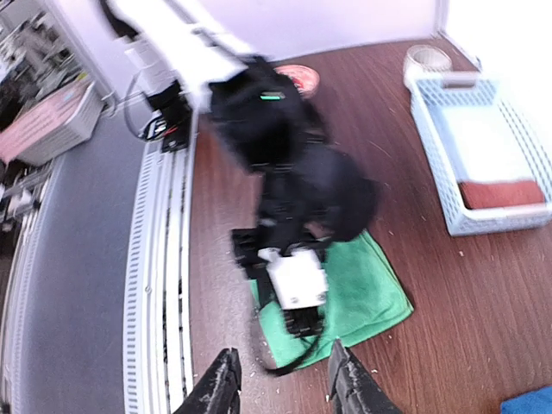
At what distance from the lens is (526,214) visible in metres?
0.292

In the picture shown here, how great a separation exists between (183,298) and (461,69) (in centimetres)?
78.1

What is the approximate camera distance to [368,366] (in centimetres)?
32.2

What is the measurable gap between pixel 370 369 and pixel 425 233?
210 millimetres

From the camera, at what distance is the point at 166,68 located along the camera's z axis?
45.3 centimetres

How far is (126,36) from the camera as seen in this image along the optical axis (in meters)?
0.304

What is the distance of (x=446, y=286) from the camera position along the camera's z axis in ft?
1.151

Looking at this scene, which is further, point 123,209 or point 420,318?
point 123,209

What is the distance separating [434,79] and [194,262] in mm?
531

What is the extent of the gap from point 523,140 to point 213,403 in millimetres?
594

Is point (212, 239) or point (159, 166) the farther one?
point (159, 166)

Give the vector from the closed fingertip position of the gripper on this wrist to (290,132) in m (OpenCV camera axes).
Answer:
(0.007, -0.120, 0.165)

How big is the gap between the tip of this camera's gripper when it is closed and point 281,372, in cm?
29.8

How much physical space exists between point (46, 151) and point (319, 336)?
0.884m

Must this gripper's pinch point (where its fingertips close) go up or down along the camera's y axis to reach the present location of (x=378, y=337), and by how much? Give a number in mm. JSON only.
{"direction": "down", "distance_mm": 118}

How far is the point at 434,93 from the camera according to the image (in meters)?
0.477

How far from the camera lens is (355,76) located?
609 millimetres

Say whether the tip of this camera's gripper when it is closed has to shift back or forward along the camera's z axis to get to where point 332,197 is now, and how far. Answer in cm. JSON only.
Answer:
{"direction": "forward", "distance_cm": 12.5}

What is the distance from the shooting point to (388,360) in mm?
322

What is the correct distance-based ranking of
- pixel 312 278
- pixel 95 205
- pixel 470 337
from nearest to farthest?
pixel 312 278, pixel 470 337, pixel 95 205

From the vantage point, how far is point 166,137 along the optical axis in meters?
0.616

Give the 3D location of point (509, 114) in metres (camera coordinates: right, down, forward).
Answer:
(0.446, -0.177, 0.429)

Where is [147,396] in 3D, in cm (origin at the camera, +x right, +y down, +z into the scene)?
(-19.9, 28.7, 34.3)

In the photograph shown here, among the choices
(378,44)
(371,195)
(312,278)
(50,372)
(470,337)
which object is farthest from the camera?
(378,44)

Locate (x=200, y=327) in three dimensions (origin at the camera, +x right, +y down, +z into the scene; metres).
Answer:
(-0.117, 0.179, 0.393)

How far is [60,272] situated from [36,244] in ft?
0.525

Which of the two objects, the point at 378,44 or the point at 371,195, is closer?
the point at 371,195
